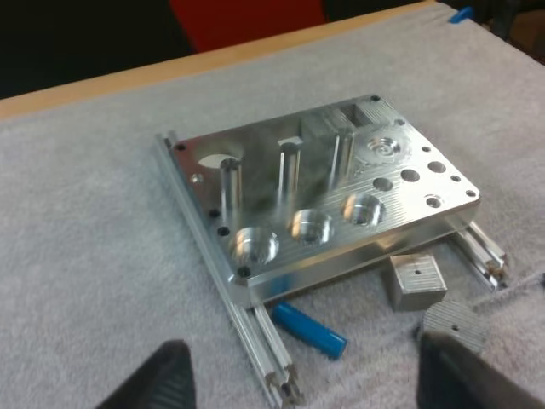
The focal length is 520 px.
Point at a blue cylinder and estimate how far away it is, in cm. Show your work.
Position in the image: (290, 319)
Endpoints: (272, 308), (342, 351)
Span in the image = sqrt((342 - 272)^2 + (351 - 308)^2) = 82 px
Real span: about 6.7 cm
Distance from the camera = focal length * real span / span in the image = 520 * 6.7 / 82 = 42.5 cm
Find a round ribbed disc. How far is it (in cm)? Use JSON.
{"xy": [449, 317], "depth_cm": 41.9}
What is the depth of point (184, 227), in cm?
51.0
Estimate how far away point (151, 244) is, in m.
0.494
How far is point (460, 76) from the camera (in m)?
0.720
